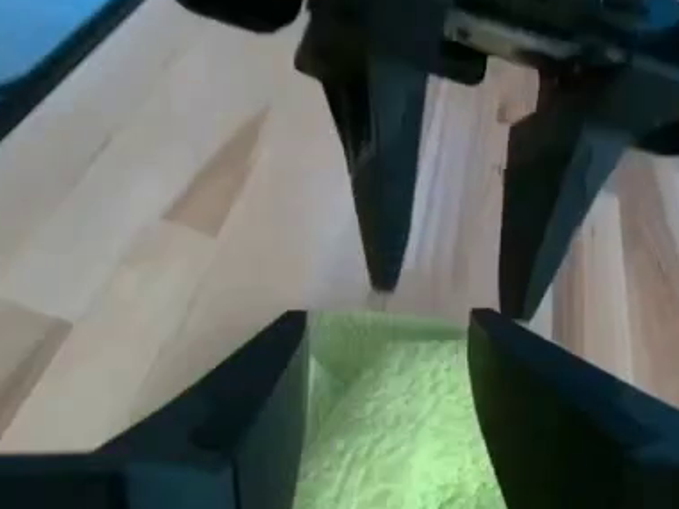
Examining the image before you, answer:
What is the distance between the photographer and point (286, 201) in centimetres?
32.8

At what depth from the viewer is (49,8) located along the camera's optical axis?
0.404m

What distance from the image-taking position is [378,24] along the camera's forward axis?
136 millimetres

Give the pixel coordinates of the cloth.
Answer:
(392, 431)

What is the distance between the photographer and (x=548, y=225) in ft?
0.496

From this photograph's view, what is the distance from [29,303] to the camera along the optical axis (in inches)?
10.33

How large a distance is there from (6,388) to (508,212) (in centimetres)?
21.0

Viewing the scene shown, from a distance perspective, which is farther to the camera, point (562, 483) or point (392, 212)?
point (392, 212)

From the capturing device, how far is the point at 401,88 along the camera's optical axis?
0.478ft

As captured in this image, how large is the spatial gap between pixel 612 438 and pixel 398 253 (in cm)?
9.9

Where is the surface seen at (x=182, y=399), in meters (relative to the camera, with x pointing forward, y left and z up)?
(0.071, 0.019, -0.018)

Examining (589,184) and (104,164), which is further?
(104,164)

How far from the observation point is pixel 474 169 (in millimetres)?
372

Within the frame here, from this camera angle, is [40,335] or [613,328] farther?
[613,328]

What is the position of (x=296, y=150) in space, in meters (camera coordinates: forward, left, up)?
(0.355, 0.026, 0.064)

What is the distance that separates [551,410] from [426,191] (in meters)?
0.286

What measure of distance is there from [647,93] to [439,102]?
0.867ft

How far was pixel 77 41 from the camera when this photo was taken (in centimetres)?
38.6
